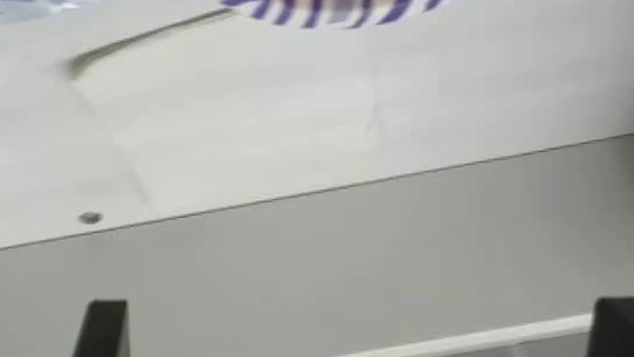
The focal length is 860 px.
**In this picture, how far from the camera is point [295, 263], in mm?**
Around 478 mm

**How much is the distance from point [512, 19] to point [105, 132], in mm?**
Around 194 mm

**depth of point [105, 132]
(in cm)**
Around 40.8 cm

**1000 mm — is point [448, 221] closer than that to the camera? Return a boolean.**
True

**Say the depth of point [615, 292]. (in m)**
Around 0.474 m

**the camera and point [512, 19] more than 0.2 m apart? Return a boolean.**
True

